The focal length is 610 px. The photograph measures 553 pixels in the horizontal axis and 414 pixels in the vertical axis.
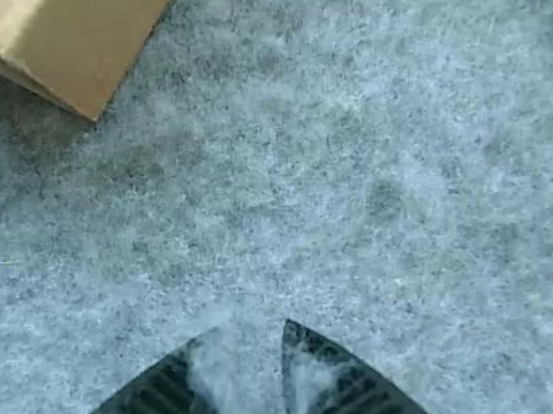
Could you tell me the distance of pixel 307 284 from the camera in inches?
5.20

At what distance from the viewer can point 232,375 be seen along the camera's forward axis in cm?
13.0

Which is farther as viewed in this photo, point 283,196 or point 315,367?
point 283,196

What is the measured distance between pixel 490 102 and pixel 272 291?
6.1 cm

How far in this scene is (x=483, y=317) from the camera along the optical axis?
4.99 inches

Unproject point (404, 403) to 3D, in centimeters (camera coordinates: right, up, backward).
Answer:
(2.2, -3.4, -10.3)

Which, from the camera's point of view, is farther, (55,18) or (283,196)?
(283,196)

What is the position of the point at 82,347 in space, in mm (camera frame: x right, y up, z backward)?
(-45, -32, -137)

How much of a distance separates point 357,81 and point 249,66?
24mm

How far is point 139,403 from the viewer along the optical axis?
0.104 meters

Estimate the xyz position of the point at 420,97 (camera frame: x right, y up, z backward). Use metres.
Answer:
(0.031, 0.023, -0.134)

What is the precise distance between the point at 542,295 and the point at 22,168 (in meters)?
0.119

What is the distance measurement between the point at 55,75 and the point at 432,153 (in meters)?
0.079

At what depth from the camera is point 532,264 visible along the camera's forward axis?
0.416ft

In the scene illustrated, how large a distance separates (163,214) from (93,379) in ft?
0.135

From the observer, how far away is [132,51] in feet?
0.469

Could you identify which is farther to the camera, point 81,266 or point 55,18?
point 81,266

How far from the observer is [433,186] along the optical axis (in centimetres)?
13.1

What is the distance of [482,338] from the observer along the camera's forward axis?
0.414 ft

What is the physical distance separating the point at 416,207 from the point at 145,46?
0.236 ft

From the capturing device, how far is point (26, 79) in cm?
11.9
